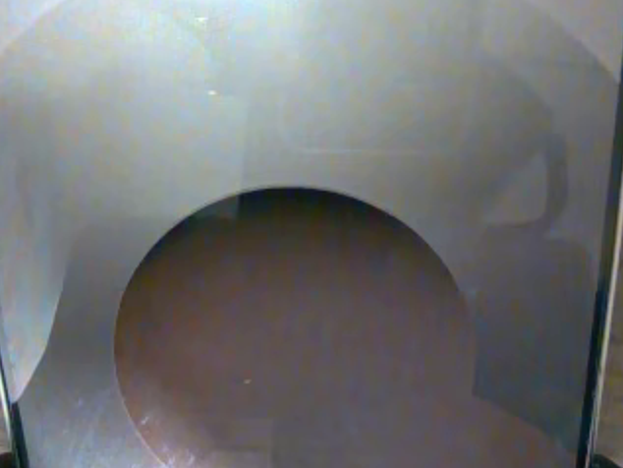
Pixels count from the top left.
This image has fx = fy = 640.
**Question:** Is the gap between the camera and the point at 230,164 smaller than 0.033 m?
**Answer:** no

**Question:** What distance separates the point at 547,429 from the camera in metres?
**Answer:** 0.082 m

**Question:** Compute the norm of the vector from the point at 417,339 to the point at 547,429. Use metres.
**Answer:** 0.022 m

